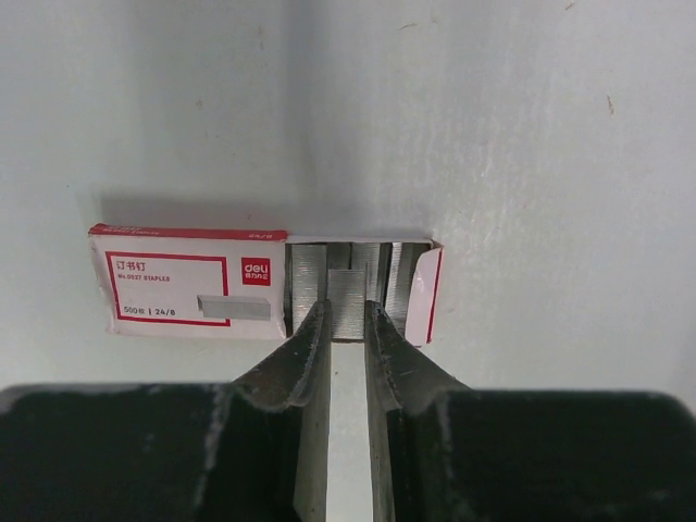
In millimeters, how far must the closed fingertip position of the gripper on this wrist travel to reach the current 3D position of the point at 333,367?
33

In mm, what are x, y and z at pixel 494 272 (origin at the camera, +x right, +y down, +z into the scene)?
(52, 3, 155)

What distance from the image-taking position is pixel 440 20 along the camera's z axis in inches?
5.02

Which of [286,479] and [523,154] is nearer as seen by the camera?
[286,479]

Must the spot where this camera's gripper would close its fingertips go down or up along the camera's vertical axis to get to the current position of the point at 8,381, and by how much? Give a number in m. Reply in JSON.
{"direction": "down", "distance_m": 0.033}

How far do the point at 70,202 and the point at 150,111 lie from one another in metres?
0.046

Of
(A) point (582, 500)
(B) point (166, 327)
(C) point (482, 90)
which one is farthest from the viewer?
(B) point (166, 327)

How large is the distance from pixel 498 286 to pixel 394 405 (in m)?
0.105

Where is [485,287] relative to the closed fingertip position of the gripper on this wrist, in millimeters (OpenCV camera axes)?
(50, -8, 8)

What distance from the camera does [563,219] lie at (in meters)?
0.148

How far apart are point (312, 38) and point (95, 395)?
0.125 meters

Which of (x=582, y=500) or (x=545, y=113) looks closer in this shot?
(x=582, y=500)

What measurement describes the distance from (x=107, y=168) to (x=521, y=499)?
6.27 inches

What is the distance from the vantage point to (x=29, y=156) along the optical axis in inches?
5.70

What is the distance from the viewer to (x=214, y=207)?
14.9 cm

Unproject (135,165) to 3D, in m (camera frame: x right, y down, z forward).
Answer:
(-0.075, -0.034, 0.145)

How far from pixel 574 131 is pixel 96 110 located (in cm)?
15.7

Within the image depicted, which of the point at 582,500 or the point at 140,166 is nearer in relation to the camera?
the point at 582,500

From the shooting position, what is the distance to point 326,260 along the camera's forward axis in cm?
14.8

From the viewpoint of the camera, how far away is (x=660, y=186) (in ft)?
0.469

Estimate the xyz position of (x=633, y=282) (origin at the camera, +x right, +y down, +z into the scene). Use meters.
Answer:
(0.103, 0.007, 0.155)

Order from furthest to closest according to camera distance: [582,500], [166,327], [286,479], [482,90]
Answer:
[166,327] → [482,90] → [286,479] → [582,500]

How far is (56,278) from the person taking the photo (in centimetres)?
16.0

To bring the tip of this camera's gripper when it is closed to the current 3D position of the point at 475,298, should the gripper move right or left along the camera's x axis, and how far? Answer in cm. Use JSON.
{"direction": "right", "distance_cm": 4.7}

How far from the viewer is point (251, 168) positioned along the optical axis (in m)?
0.144

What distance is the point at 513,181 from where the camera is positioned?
0.143 meters

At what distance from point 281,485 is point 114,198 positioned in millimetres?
129
